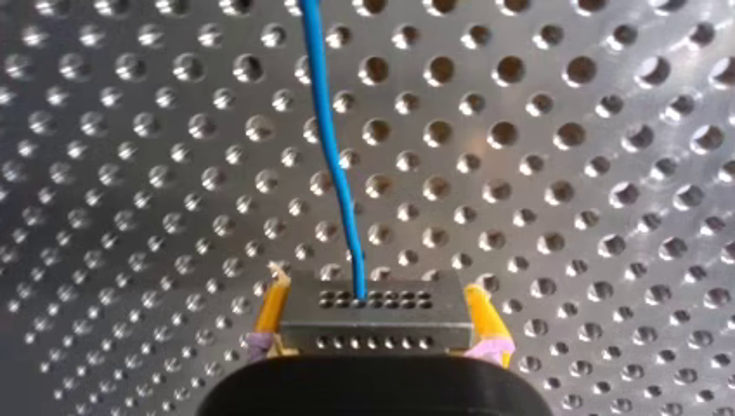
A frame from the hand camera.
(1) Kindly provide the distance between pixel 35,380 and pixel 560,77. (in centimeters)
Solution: 28.2 cm
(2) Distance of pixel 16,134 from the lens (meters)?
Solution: 0.188 m
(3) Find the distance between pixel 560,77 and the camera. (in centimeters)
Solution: 15.3 cm
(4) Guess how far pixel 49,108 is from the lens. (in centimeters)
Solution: 18.2 cm
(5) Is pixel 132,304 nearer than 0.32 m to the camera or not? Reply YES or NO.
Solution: YES
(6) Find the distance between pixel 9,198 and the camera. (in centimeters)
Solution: 20.5 cm
